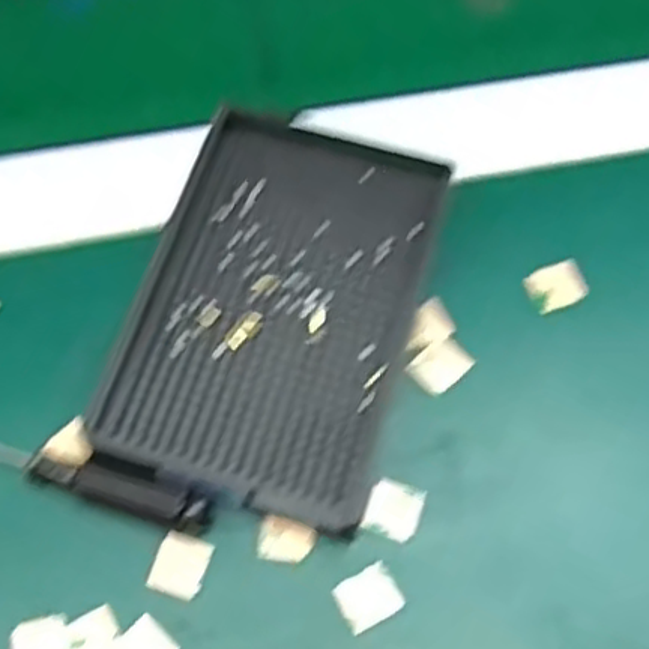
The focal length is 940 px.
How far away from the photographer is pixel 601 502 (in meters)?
0.312

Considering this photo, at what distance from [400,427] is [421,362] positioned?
0.025m

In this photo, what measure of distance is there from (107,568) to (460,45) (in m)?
0.264

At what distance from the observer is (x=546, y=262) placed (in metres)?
0.347

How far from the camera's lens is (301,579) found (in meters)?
0.294

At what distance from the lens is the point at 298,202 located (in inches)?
13.31

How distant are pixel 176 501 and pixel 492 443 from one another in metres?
0.106

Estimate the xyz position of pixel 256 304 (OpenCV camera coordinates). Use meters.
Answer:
(-0.023, -0.007, 0.319)

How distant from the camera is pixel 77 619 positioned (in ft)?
0.926

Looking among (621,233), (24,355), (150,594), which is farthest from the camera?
(621,233)

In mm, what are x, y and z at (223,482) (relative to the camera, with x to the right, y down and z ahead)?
(-32, 49, 292)

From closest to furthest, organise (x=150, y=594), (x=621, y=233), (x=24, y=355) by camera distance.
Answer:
(x=150, y=594), (x=24, y=355), (x=621, y=233)

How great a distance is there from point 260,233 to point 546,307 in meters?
0.105

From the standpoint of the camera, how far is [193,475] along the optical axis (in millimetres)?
291

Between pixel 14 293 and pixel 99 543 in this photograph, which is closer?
pixel 99 543

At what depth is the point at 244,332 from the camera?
12.28 inches

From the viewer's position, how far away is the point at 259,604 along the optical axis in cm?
29.0

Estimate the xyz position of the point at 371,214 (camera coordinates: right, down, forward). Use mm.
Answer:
(17, -39, 337)

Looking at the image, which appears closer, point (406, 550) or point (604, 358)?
point (406, 550)

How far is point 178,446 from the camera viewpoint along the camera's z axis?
0.293 meters

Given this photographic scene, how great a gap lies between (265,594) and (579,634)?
0.318 feet

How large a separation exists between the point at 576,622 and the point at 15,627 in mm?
171
